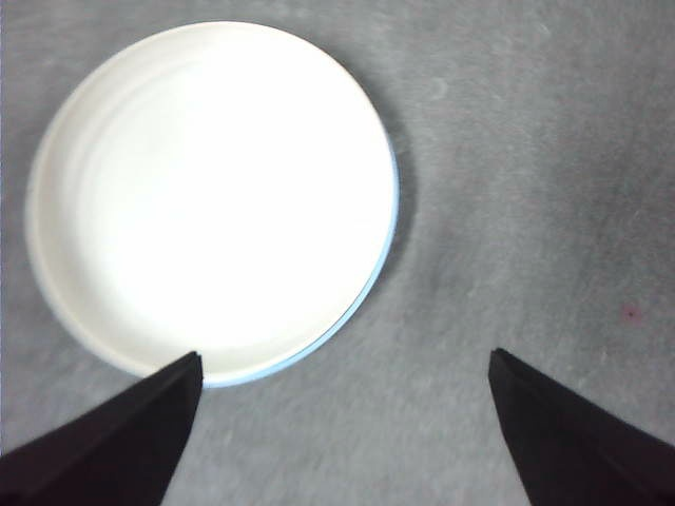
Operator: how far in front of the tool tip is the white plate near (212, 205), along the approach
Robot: 7.0 inches
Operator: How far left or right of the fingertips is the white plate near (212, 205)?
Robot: 3.2 inches to the left
